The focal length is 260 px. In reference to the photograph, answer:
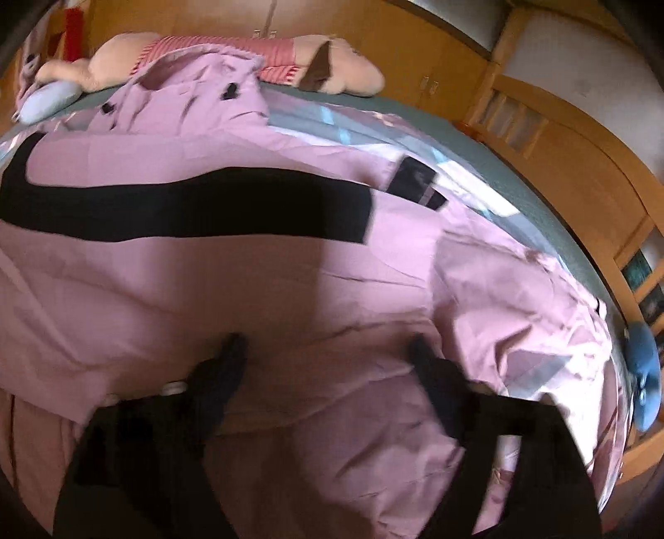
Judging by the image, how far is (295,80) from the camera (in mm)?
568

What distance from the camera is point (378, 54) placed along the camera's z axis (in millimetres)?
757

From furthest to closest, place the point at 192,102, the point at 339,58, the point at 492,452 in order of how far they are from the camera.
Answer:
the point at 339,58, the point at 192,102, the point at 492,452

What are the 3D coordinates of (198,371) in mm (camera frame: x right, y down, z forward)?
(-43, 33, 72)

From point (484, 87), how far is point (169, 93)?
133.9 centimetres

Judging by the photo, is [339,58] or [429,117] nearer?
[339,58]

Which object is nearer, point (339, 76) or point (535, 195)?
point (339, 76)

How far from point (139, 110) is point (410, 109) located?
3.358 ft

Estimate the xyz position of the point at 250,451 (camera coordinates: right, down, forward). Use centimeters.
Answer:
(-3.1, 6.9, 7.7)

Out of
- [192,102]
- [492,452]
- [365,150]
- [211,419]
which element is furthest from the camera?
[365,150]

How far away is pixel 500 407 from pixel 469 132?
4.296ft

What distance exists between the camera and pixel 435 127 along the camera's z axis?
0.782 m

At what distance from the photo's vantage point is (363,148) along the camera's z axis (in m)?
0.348

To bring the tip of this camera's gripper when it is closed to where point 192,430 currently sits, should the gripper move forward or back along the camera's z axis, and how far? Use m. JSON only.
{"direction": "back", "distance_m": 0.079}

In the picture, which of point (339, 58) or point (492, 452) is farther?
point (339, 58)

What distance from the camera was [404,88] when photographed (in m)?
0.895

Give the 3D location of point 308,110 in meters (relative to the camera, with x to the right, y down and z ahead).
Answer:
(-0.042, -0.298, 0.411)

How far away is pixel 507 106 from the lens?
779mm

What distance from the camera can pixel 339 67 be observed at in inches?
22.60

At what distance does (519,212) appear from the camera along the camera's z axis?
46.6 cm

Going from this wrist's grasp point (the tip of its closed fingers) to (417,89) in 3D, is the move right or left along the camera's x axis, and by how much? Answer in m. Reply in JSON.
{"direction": "right", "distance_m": 0.389}

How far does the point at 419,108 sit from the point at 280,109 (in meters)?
0.910

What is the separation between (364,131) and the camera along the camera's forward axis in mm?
415

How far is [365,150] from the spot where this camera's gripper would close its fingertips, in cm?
30.6

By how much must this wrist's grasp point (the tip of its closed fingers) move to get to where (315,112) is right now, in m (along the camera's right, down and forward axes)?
(-0.030, -0.328, 0.279)

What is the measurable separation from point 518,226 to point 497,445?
1.680 feet

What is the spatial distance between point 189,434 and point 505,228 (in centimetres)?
48.1
